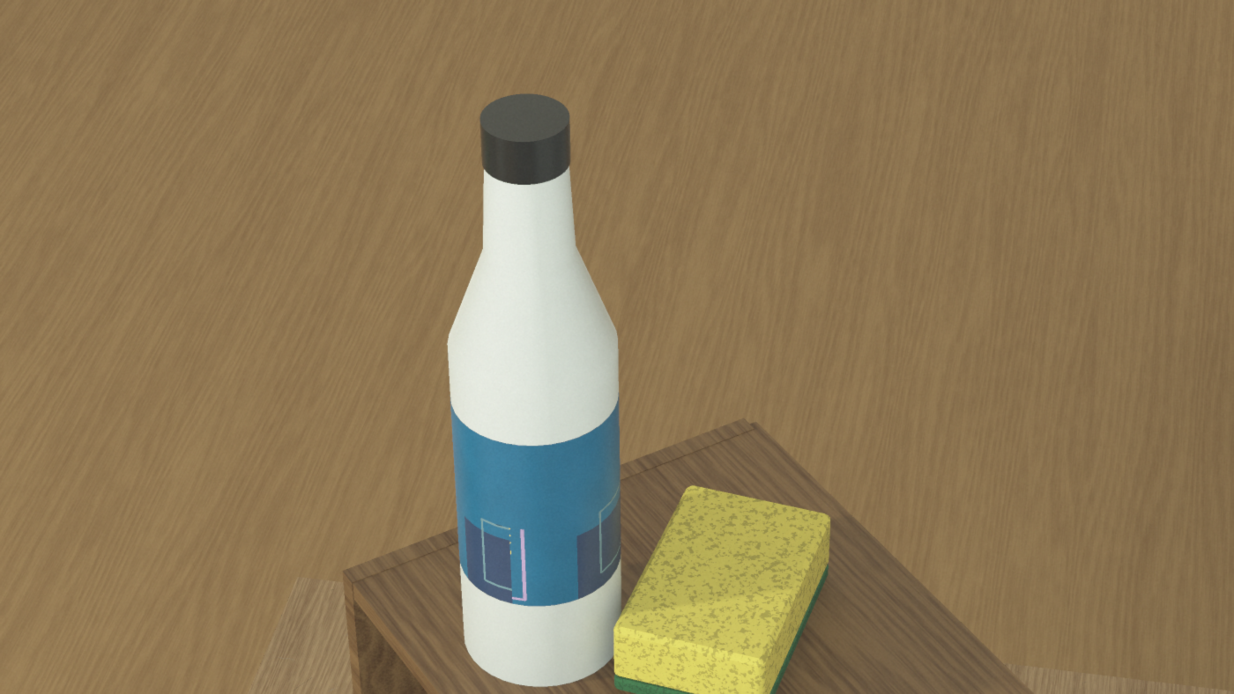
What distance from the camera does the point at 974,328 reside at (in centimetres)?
359.5

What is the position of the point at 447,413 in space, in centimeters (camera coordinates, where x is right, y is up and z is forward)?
(-20.2, -7.9, 347.0)

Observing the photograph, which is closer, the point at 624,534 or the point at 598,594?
the point at 598,594

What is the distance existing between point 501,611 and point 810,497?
163mm

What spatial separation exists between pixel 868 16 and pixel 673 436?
3.319ft

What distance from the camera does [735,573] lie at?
42.82 inches

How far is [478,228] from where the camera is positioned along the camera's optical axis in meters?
3.781

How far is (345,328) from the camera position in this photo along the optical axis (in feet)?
11.838

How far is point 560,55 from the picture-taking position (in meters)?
4.124

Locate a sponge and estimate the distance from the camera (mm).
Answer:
(722, 597), 1077 mm

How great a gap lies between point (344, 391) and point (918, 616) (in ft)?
7.988

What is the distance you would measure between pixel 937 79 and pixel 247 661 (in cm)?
144.5

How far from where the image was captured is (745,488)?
1.176m

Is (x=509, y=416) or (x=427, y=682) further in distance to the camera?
(x=427, y=682)

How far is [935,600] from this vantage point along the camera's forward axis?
1.121 meters

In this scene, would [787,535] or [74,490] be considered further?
[74,490]

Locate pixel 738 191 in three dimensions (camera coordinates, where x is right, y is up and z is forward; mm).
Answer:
(160, 205, 3843)

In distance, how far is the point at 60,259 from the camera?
147.06 inches
